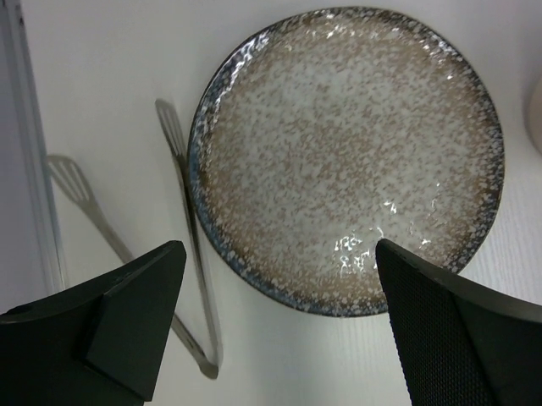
camera range to the surface at x=114, y=85 = 34.2 cm.
sensor-to-surface at x=511, y=232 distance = 29.2 cm.
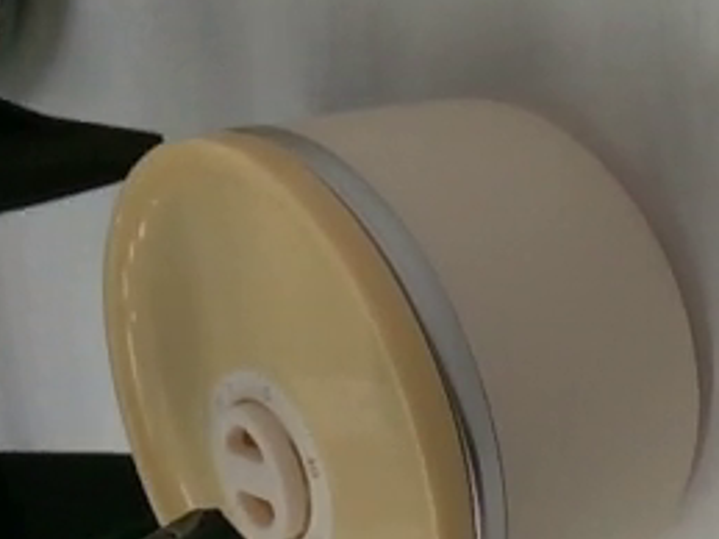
camera range to the surface at x=531, y=140 = 21.0 cm.
sensor-to-surface at x=423, y=79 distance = 25.7 cm.
